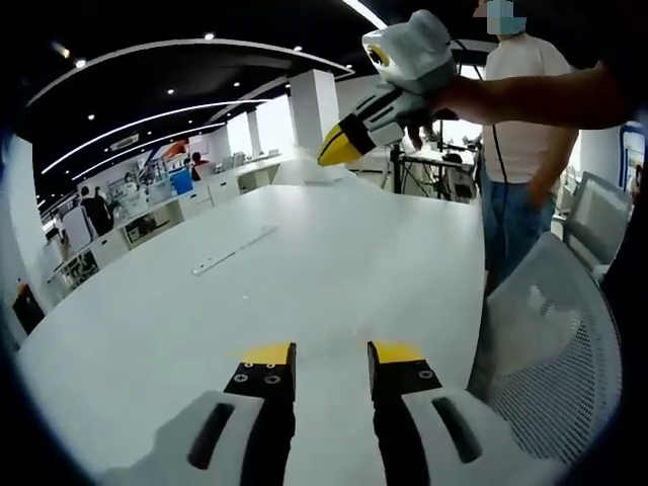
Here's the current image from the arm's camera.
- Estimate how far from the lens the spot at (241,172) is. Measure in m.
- 2.715 m.
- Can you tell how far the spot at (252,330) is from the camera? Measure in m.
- 0.307 m.
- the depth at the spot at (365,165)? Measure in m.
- 4.762 m.
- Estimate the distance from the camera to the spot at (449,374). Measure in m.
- 0.201 m.
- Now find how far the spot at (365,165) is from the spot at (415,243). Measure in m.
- 4.707 m.
